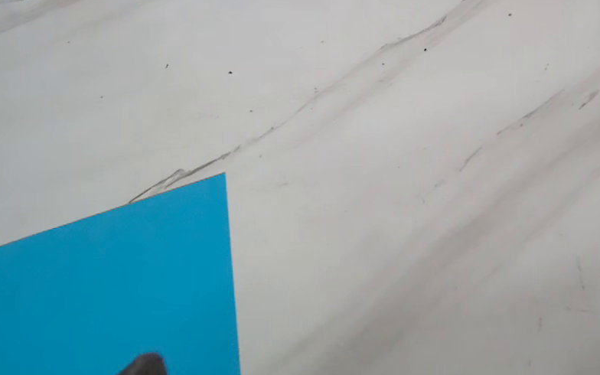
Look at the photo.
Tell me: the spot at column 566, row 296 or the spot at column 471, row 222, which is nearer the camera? Of the spot at column 566, row 296 and the spot at column 471, row 222, nearest the camera position is the spot at column 566, row 296.
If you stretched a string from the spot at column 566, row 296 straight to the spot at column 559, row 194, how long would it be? In the real scene, the spot at column 566, row 296 and the spot at column 559, row 194 are separated by 1.8 inches, point to point.
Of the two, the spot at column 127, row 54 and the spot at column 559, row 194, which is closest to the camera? Comparing how far the spot at column 127, row 54 and the spot at column 559, row 194 are from the camera, the nearer is the spot at column 559, row 194.
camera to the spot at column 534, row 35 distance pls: The image puts the spot at column 534, row 35 at a depth of 11.0 inches.
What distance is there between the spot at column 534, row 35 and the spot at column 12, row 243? Straight-line distance, the spot at column 534, row 35 to the spot at column 12, row 243: 11.3 inches.
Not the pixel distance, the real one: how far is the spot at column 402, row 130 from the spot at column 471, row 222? The distance of the spot at column 402, row 130 from the spot at column 471, row 222 is about 2.5 inches.
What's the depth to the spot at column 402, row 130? Along the camera's viewing axis, the spot at column 402, row 130 is 10.3 inches out.
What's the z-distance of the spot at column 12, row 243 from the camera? The spot at column 12, row 243 has a depth from the camera of 11.2 inches.
